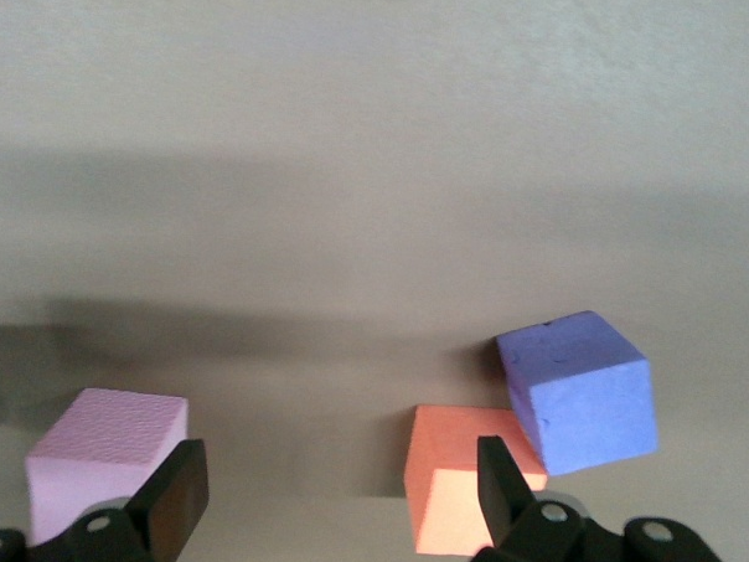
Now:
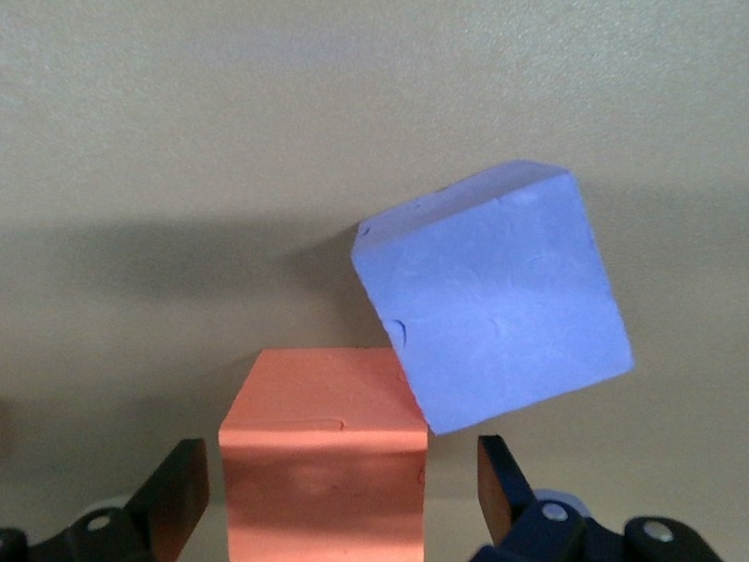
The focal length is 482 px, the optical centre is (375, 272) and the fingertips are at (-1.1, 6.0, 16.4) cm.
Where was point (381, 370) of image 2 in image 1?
[499, 427]
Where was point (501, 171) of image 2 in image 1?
[592, 327]
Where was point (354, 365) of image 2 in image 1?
[481, 422]
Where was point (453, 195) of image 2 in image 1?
[567, 340]
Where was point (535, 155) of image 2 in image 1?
[603, 307]
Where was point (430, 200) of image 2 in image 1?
[550, 338]
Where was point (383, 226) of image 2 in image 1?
[529, 357]
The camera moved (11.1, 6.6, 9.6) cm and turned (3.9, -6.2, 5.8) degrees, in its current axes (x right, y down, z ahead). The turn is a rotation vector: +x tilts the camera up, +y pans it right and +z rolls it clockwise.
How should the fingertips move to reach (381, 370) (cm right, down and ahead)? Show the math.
Match in image 1: (499, 427)
Lens distortion: small
Corrected for the turn = (499, 427) rotated by (-3.9, 6.2, -5.8) degrees = (578, 454)
Disparity in x = 578 − 381 = 197 px
Pixels from centre = 578 − 375 = 203 px
Depth = (focal length × move right − pixels from centre × move ahead) ÷ disparity = (482 × 11.1 − 203 × 9.6) ÷ 197 = (5350.2 − 1948.8) ÷ 197 = 3401.4 ÷ 197 = 17.3 cm
Right of the camera = (x − centre x) × depth ÷ focal length = (381 − 375) × 17.3 ÷ 482 = 0.2 cm
Down from the camera = (y − centre y) × depth ÷ focal length = (370 − 272) × 17.3 ÷ 482 = 3.5 cm
From the fingertips = (right, down, depth) − fingertips = (0.2, 3.5, 17.3) − (-1.1, 6.0, 16.4) = (1.3, -2.5, 0.9) cm
Between the fingers? no
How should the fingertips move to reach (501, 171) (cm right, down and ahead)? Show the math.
Match in image 1: (592, 327)
Lens distortion: small
Corrected for the turn = (592, 327) rotated by (-3.9, 6.2, -5.8) degrees = (667, 338)
Disparity in y = 338 − 171 = 167 px
Pixels from centre = 338 − 272 = 66 px
Depth = (focal length × move down − pixels from centre × move ahead) ÷ disparity = (482 × 6.6 − 66 × 9.6) ÷ 167 = (3181.2 − 633.6) ÷ 167 = 2547.6 ÷ 167 = 15.3 cm
Right of the camera = (x − centre x) × depth ÷ focal length = (501 − 375) × 15.3 ÷ 482 = 4.0 cm
Down from the camera = (y − centre y) × depth ÷ focal length = (171 − 272) × 15.3 ÷ 482 = -3.2 cm
From the fingertips = (right, down, depth) − fingertips = (4.0, -3.2, 15.3) − (-1.1, 6.0, 16.4) = (5.1, -9.2, -1.1) cm
Between the fingers? no
